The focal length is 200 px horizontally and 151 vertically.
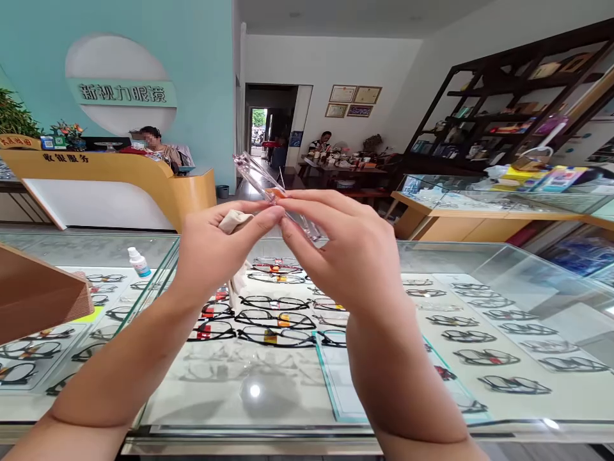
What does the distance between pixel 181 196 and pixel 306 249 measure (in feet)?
6.589

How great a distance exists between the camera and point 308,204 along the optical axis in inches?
7.03

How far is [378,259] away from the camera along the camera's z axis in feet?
0.526

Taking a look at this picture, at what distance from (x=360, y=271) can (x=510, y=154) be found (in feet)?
10.044

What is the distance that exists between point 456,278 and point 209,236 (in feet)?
3.820

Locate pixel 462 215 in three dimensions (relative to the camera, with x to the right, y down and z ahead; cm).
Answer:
(132.1, -17.8, 222.3)

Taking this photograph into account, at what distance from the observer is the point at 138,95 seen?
1.977m

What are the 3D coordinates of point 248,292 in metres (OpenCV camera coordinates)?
(-0.207, 0.294, 0.682)

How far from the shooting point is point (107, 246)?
71.1cm

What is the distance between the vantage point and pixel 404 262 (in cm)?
105.2

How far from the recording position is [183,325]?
0.561ft

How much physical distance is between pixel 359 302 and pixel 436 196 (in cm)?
259.5

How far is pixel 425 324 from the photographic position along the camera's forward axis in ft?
2.462

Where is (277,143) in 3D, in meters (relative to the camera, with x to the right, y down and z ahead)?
(-0.869, -3.356, 5.720)

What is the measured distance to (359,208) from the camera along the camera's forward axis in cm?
17.8

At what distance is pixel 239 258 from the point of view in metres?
0.169
